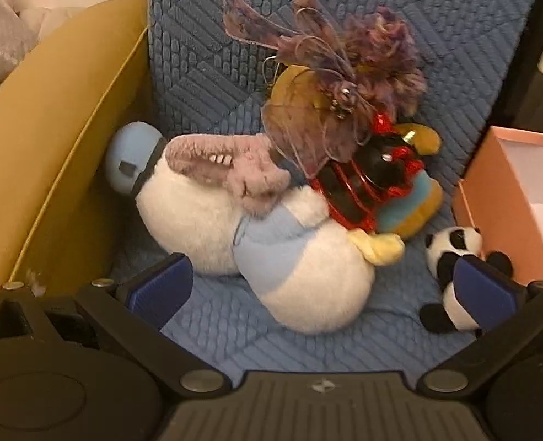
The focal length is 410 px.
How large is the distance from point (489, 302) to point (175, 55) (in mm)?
369

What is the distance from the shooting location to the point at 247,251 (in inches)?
12.80

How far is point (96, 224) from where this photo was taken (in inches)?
13.84

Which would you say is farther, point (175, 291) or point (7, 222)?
point (7, 222)

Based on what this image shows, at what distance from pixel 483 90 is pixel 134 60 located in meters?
0.348

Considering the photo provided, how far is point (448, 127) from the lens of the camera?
0.399 meters

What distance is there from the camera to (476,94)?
36.3cm

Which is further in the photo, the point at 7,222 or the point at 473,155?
the point at 473,155

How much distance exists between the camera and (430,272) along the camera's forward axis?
1.360 ft

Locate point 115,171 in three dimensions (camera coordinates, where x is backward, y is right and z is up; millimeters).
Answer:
(-338, -137, 39)

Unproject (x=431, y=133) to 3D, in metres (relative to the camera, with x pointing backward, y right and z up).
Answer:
(-0.385, 0.161, 0.086)

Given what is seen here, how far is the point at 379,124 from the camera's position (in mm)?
331

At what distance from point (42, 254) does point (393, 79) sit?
305 millimetres

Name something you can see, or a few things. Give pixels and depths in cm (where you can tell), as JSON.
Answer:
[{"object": "yellow bear plush", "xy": [410, 200]}, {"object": "small panda plush", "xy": [452, 257]}, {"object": "purple winged doll", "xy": [342, 63], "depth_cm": 28.2}, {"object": "red bead toy", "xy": [359, 190], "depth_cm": 33.2}, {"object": "white duck plush", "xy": [303, 274], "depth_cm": 30.7}, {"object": "blue quilted seat", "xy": [226, 334], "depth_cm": 36.8}]

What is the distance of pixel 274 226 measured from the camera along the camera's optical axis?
311 mm

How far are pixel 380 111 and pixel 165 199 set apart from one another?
0.636 ft

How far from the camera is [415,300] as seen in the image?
1.296ft

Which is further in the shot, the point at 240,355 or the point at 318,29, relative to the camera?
the point at 240,355
